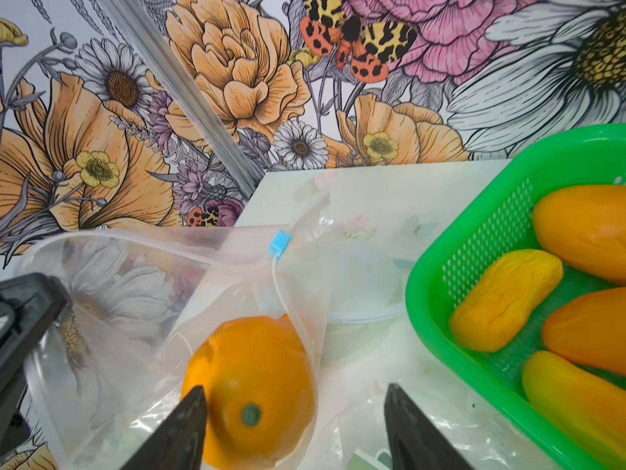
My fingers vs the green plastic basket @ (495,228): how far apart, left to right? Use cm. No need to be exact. right 21 cm
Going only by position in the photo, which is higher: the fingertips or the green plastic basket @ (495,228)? the green plastic basket @ (495,228)
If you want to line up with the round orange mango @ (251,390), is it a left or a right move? left
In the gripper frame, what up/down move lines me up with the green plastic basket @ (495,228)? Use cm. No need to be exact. down 2 cm
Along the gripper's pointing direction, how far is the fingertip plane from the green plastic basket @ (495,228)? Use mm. approx. 200 mm
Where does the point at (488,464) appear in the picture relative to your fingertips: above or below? below
